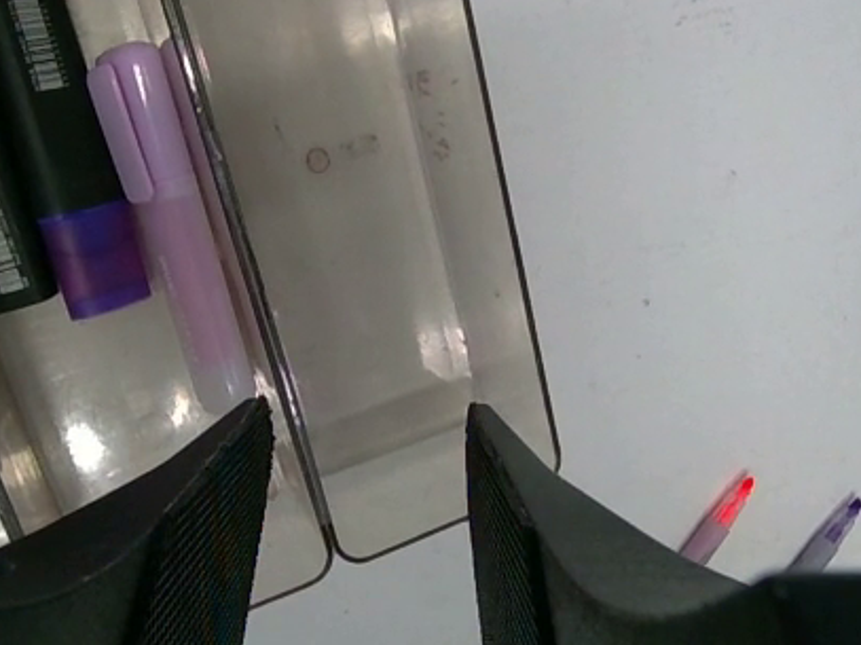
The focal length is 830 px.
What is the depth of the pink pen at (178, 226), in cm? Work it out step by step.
Real size ≈ 2.0 cm
Opposite edges: (143, 238), (205, 218)
Apparent size = √((205 - 143)² + (238 - 218)²) = 65 px
Depth = focal length × real size / apparent size = 830 × 2.0 / 65 = 25.5 cm
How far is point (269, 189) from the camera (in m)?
0.28
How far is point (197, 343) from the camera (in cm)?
26.3
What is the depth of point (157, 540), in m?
0.09
